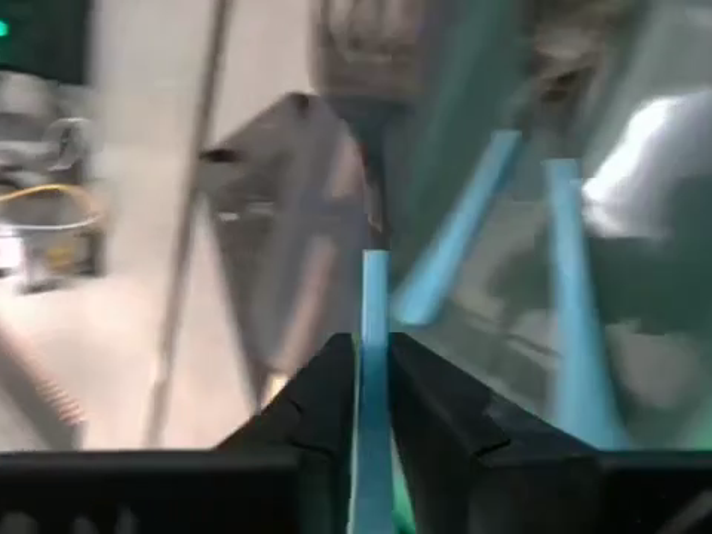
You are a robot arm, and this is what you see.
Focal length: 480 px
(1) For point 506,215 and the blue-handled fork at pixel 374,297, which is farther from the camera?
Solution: Point 506,215
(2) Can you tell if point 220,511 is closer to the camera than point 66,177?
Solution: Yep
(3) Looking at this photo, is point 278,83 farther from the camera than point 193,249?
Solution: Nope
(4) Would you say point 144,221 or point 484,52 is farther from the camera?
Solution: Point 144,221
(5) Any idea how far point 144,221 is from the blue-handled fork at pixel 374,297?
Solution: Around 202.4 cm
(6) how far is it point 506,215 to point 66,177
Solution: Around 259.7 cm
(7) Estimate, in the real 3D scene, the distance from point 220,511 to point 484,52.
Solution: Around 21.2 cm
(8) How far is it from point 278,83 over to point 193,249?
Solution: Around 68.3 cm
